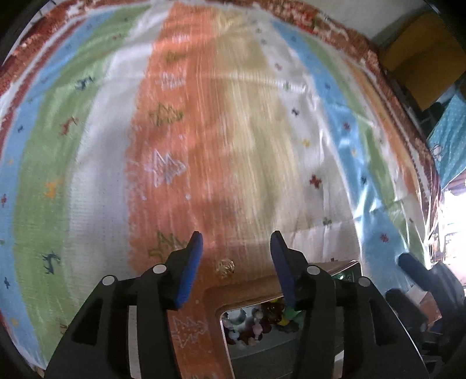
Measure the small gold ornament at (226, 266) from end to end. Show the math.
True size ≈ 2.1 cm
Opposite edges: (215, 273), (234, 263)
Size in the image = √((234 - 215)² + (273 - 263)²) = 21 px
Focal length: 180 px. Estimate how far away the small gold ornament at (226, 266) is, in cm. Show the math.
Distance = focal length · true size / size in the image = 180 · 2.1 / 21 = 18.0 cm
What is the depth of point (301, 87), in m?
0.277
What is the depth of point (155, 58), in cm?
20.4
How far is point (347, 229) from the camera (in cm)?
21.9
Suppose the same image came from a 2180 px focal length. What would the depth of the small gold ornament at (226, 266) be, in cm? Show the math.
Distance = focal length · true size / size in the image = 2180 · 2.1 / 21 = 218.0 cm
